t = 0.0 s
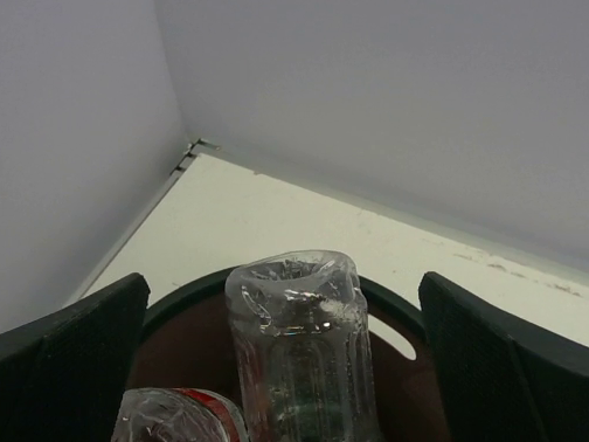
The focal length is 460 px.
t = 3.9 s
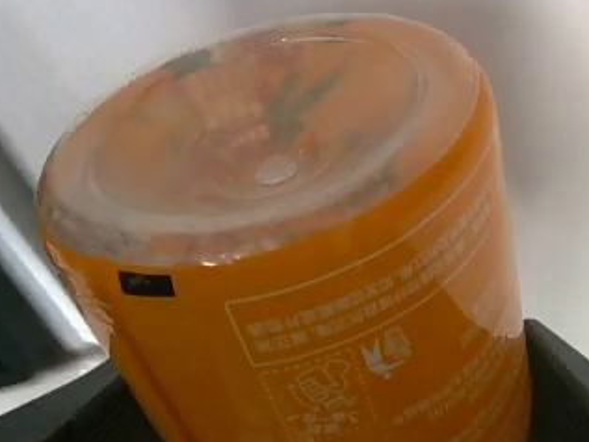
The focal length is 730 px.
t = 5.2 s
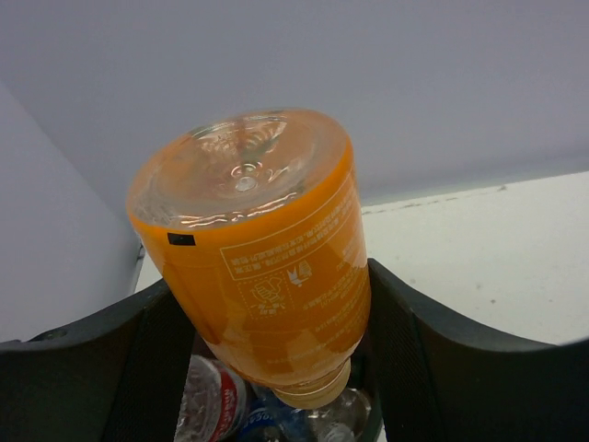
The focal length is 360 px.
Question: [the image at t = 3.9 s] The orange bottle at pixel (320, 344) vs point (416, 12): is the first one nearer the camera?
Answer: Yes

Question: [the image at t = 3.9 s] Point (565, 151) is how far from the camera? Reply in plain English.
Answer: Looking through the camera, point (565, 151) is about 157 millimetres away.

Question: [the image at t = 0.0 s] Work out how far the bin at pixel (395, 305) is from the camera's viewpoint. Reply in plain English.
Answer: Looking through the camera, the bin at pixel (395, 305) is about 245 millimetres away.

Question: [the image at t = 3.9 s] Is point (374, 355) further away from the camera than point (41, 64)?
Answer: No

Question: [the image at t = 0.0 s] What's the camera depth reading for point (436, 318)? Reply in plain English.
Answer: The depth of point (436, 318) is 138 millimetres.

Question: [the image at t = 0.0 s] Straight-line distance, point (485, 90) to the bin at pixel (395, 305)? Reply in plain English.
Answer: The distance of point (485, 90) from the bin at pixel (395, 305) is about 286 millimetres.

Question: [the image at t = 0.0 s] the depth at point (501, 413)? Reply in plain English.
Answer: The depth of point (501, 413) is 94 millimetres.

